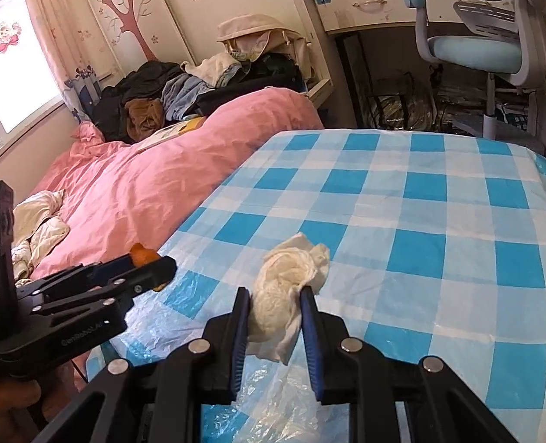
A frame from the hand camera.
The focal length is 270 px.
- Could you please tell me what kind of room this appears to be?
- A bedroom
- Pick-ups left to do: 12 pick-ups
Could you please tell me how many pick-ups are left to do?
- 12 pick-ups
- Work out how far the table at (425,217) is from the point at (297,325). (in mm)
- 217 millimeters
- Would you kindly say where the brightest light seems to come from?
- A window at the upper left
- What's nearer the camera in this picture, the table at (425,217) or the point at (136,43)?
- the table at (425,217)
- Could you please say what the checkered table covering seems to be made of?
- It seems to be made of shiny, wrinkled plastic.
